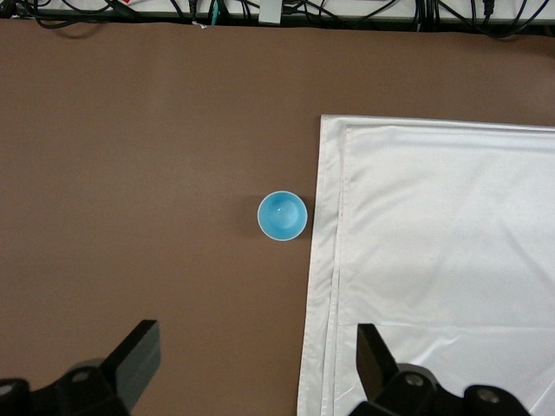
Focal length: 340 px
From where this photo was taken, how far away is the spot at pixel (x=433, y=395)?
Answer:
about 10 cm
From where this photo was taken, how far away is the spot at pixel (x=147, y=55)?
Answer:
about 60 cm
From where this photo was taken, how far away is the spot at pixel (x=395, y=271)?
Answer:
about 59 cm
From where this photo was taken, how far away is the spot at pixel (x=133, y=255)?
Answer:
about 61 cm
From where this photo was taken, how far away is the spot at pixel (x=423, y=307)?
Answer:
about 59 cm
